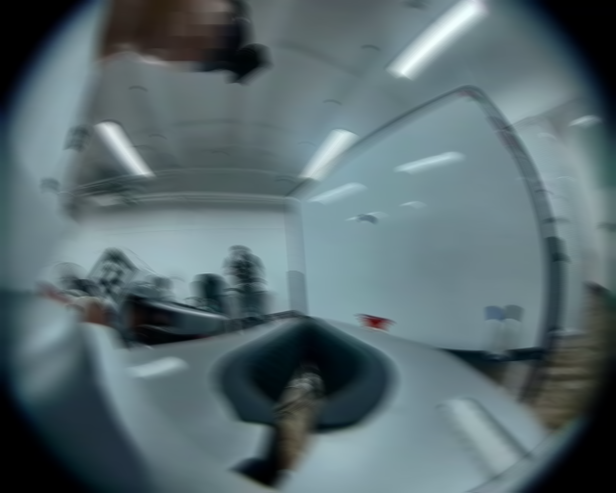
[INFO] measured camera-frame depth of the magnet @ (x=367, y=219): 60 centimeters
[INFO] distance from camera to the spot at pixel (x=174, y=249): 244 centimeters
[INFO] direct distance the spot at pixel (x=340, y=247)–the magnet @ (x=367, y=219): 20 centimeters
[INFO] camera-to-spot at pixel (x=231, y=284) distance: 286 centimeters
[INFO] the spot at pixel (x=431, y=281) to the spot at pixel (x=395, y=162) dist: 47 centimeters
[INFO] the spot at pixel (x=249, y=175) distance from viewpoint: 314 centimeters
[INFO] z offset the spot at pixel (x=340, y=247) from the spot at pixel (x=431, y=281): 33 centimeters
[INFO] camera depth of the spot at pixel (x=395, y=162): 49 centimeters
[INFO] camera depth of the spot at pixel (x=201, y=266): 265 centimeters
